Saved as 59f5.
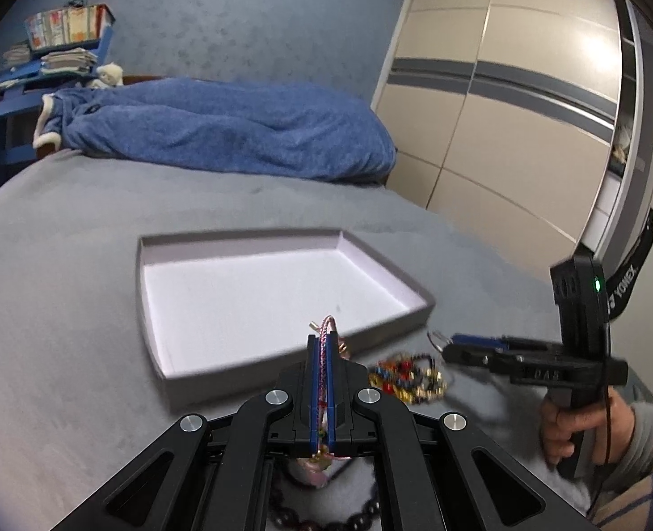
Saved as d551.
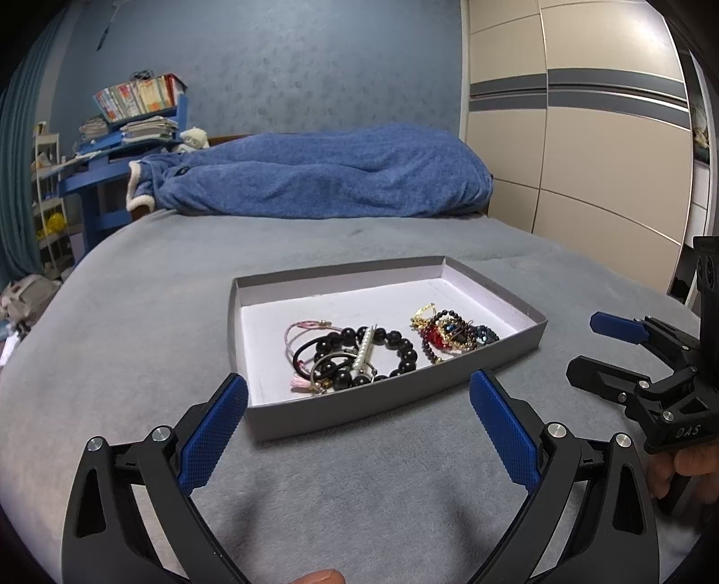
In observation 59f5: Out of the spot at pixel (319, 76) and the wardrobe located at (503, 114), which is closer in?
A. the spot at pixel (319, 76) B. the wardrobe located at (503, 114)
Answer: B. the wardrobe located at (503, 114)
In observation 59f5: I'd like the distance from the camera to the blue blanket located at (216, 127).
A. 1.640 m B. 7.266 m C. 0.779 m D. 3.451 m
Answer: C. 0.779 m
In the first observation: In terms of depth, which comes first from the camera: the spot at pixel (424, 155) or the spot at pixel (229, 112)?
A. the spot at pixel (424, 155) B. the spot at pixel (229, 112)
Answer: B. the spot at pixel (229, 112)
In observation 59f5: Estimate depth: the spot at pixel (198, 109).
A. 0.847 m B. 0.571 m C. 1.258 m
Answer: A. 0.847 m
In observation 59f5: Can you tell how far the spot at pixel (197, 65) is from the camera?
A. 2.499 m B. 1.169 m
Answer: B. 1.169 m
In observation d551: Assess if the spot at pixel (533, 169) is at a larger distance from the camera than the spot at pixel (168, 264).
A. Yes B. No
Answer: A. Yes
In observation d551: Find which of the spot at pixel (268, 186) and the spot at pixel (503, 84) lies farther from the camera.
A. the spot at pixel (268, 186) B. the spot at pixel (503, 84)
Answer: B. the spot at pixel (503, 84)
